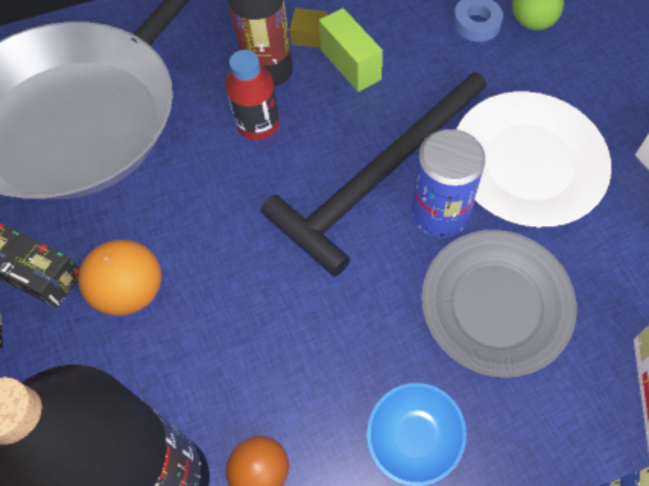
[request] closer one? the block at column 306, row 28 / the ball at column 257, row 468
A) the block
B) the ball
[reply] B) the ball
[request] what is distance of the spot at column 23, row 157 to the camera
A) 81.0 cm
B) 54.9 cm
C) 37.3 cm
[reply] A) 81.0 cm
[request] How far into the scene is the spot at column 511, row 99, counting from the camera?
A) 45.0 cm
B) 80.3 cm
C) 143.5 cm
D) 25.2 cm
[reply] B) 80.3 cm
[request] Tell me which of the spot at column 23, row 176 and the spot at column 484, row 333 sits nearer to the lens.
A) the spot at column 484, row 333
B) the spot at column 23, row 176
[reply] A) the spot at column 484, row 333
[request] Does the camera see the spot at column 444, row 350 at a greater distance than the spot at column 17, row 5?
A) No
B) Yes
[reply] A) No
[request] I want to know how far the spot at column 242, row 40 is from the camera.
A) 166.4 cm
B) 78.0 cm
[reply] B) 78.0 cm
